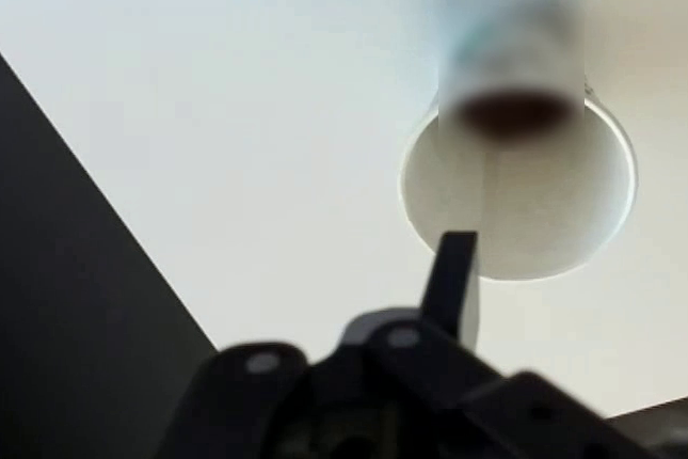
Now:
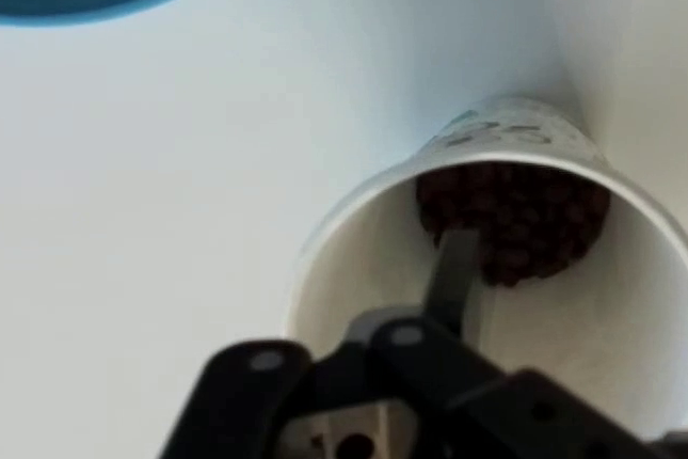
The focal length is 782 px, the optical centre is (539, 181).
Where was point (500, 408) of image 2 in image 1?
on the gripper
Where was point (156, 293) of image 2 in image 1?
[263, 140]
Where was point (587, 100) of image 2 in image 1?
[567, 18]
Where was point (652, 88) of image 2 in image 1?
[612, 11]
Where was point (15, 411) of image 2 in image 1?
[163, 218]
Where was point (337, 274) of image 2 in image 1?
[420, 141]
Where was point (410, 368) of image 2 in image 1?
on the gripper
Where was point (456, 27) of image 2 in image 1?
out of view
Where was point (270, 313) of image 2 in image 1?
[342, 156]
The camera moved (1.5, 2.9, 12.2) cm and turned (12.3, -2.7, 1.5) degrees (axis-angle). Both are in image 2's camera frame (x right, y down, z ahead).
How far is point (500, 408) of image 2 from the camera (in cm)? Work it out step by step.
Same point in image 1: it moves with the camera, so can't triangulate
Depth ~ 9.2 cm
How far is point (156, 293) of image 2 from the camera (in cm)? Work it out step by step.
Same point in image 1: (263, 140)
Lens distortion: small
Without the rotation = (263, 140) rotated by (-12.3, 2.7, -1.5) degrees = (302, 315)
Disparity in x = 302 - 156 = 146 px
Pixels from centre = 302 - 539 = -237 px
Depth = (focal length * move right - pixels from centre * move ahead) / disparity = (782 * 1.5 - (-237) * 12.2) / 146 = (1173 - (-2891.4)) / 146 = 4064.4 / 146 = 27.8 cm
